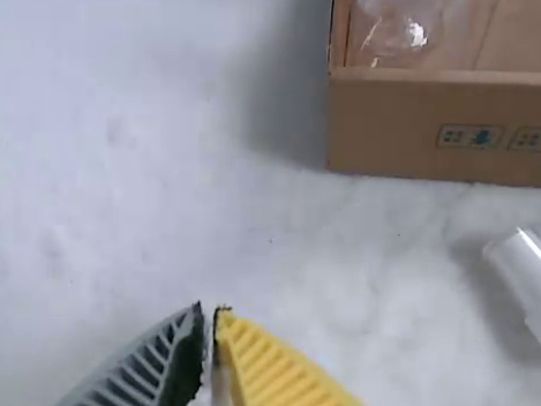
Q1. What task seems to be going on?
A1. Putting items into a box

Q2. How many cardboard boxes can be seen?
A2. There is one cardboard box.

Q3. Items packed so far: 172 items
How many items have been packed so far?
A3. 172 items

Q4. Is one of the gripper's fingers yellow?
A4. Yes, one is yellow.

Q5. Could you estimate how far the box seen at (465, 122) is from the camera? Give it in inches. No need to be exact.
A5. The depth is 6 inches.

